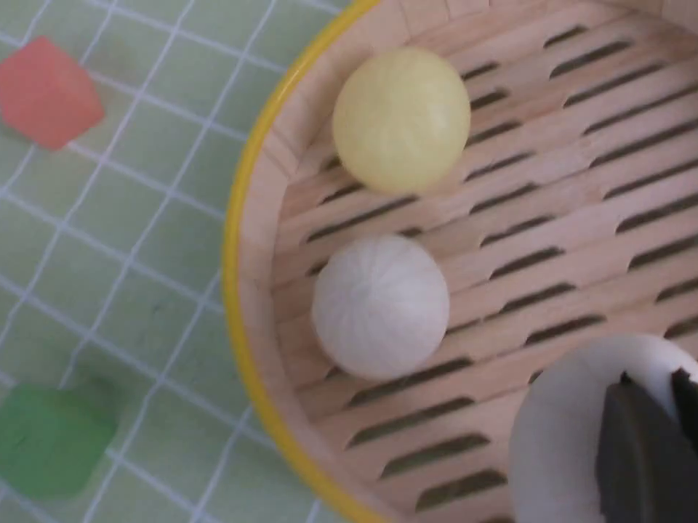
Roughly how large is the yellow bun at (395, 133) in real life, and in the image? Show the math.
Actual span ≈ 6.2 cm
Edge pixels: (368, 187), (435, 55)
Apparent span = √((435 − 368)² + (187 − 55)²) = 148 px
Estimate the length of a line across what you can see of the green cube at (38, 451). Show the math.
Actual span ≈ 5.4 cm
Edge pixels: (16, 490), (74, 391)
Apparent span = √((74 − 16)² + (490 − 391)²) = 115 px
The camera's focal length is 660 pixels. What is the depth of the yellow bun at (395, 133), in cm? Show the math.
Depth = focal length × actual span / apparent span = 660 × 6.2 / 148 = 27.6 cm
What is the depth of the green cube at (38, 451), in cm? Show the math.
Depth = focal length × actual span / apparent span = 660 × 5.4 / 115 = 31.0 cm
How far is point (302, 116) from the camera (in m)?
0.303
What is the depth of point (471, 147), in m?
0.296
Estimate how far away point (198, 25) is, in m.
0.386
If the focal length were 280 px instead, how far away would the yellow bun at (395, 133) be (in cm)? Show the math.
Depth = focal length × actual span / apparent span = 280 × 6.2 / 148 = 11.7 cm
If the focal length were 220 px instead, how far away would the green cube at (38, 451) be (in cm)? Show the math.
Depth = focal length × actual span / apparent span = 220 × 5.4 / 115 = 10.3 cm
